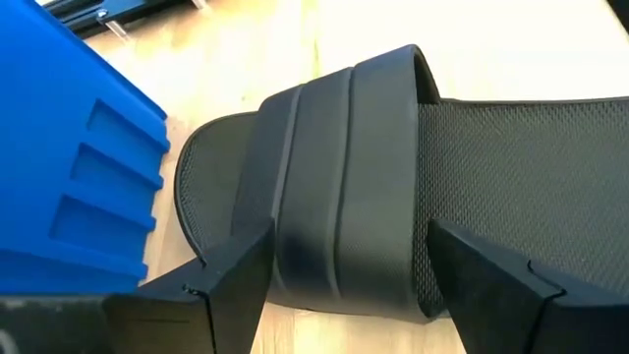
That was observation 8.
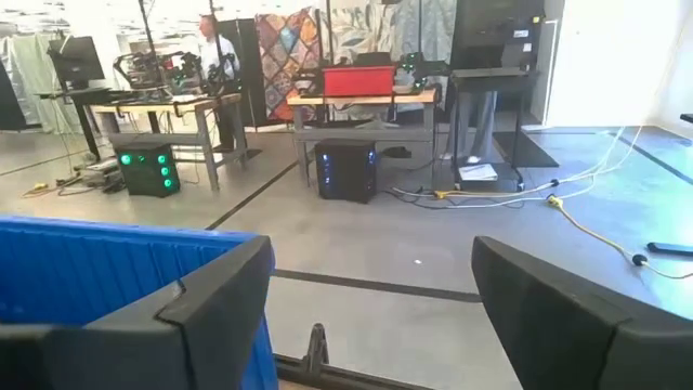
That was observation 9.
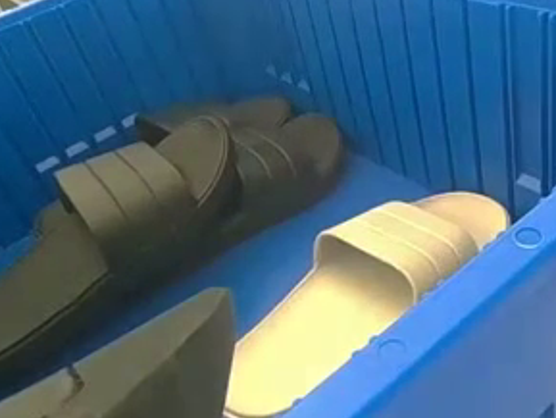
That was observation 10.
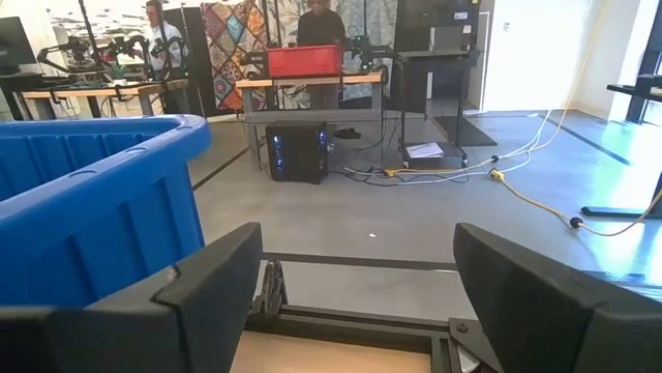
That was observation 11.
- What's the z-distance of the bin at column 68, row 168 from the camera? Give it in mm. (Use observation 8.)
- approximately 165 millimetres
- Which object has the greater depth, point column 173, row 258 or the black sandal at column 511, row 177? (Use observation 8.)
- point column 173, row 258
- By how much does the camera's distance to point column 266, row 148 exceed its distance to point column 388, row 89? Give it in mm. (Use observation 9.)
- approximately 1901 millimetres
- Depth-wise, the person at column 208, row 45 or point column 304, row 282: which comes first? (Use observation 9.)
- point column 304, row 282
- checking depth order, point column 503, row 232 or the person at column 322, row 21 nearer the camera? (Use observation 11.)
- point column 503, row 232
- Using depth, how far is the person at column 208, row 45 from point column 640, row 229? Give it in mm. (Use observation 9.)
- approximately 4083 millimetres
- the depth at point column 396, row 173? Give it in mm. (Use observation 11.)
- approximately 2896 millimetres
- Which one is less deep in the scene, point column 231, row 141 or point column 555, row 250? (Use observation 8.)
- point column 555, row 250
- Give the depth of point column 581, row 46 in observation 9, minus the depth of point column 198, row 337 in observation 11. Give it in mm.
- 4212 millimetres
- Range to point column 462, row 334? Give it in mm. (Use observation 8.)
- approximately 84 millimetres
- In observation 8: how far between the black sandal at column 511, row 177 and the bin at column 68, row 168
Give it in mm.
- approximately 215 millimetres
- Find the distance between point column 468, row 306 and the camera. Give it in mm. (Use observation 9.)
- approximately 1727 millimetres
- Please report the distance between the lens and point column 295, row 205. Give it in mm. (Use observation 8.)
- approximately 125 millimetres
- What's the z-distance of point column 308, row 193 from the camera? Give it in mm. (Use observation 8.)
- approximately 124 millimetres
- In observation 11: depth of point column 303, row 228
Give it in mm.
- approximately 2147 millimetres
